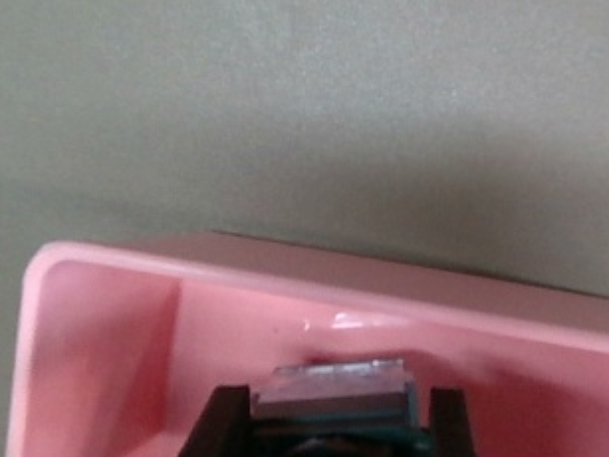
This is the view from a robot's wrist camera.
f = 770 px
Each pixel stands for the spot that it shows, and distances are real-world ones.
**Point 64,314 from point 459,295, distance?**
~81 millimetres.

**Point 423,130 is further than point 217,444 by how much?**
~60 millimetres.

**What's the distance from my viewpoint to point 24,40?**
~216 millimetres.

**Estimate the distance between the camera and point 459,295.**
~162 millimetres.

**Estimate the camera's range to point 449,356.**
~208 millimetres.

